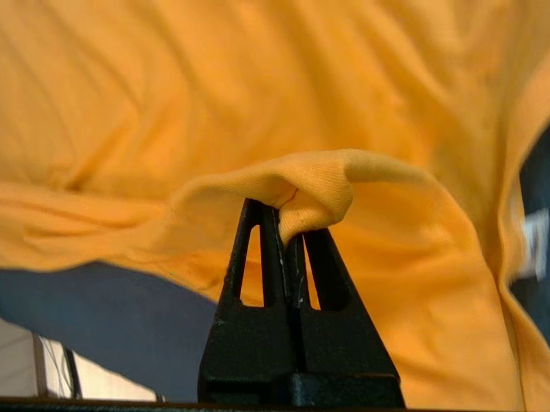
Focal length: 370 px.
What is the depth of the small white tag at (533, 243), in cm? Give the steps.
Real size ≈ 2.9 cm
Opposite edges: (531, 278), (536, 211)
Size in the image = √((536 − 531)² + (278 − 211)²) = 67 px
Depth = focal length × real size ÷ size in the image = 370 × 2.9 ÷ 67 = 16.0 cm
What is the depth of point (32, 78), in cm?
29.0
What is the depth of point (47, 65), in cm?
28.0
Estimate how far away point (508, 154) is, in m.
0.145
